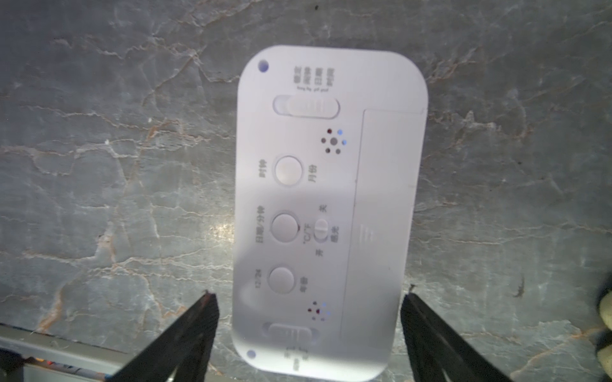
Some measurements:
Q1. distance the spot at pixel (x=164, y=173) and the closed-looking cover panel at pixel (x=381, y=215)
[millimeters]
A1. 138 millimeters

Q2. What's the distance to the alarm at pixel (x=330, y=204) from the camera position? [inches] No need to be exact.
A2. 4 inches

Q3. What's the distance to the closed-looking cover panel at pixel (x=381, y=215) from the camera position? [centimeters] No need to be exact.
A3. 9 centimeters

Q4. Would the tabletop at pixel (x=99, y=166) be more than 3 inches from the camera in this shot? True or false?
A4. true

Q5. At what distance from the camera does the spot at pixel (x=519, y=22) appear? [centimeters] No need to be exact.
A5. 12 centimeters

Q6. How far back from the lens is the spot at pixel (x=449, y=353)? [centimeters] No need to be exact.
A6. 7 centimeters

